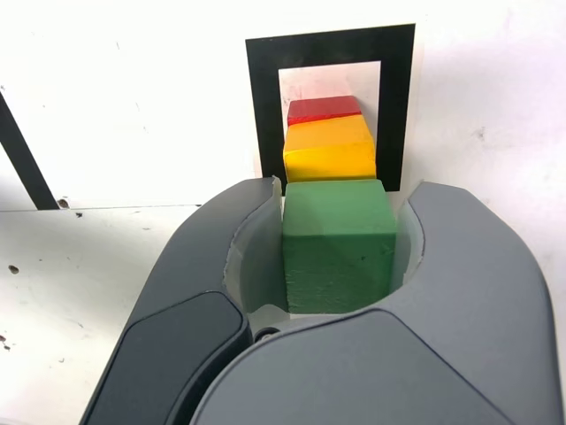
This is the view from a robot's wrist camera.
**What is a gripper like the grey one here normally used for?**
It is used to grasp, hold and move objects.

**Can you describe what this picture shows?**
A grey gripper is around a green block, with a yellow block and a red block lined up beyond it by a black outlined rectangle on a white surface.

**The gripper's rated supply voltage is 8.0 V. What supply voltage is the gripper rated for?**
8.0 V

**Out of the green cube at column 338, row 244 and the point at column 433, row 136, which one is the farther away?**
The point at column 433, row 136 is the more distant one.

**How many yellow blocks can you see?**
Just one

